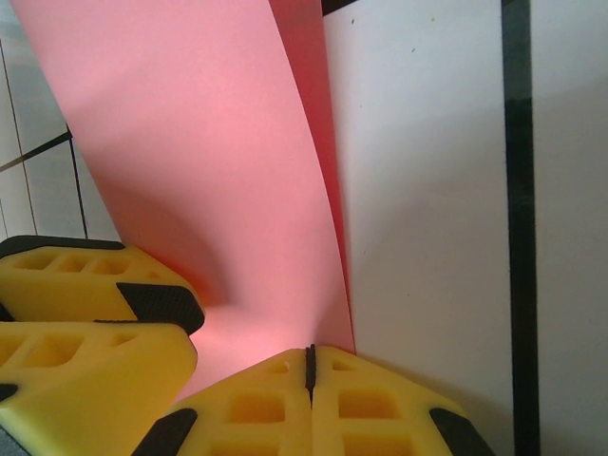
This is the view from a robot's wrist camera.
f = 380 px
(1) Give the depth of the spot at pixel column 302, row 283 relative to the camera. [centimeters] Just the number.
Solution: 9.2
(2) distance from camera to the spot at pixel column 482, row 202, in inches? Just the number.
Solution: 2.5
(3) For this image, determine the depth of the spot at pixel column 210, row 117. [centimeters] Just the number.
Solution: 9.8
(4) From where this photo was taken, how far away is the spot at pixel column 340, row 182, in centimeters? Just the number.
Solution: 8.2
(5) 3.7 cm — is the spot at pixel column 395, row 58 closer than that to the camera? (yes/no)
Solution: No.
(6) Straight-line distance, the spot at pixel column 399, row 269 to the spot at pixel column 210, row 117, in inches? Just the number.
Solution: 2.4
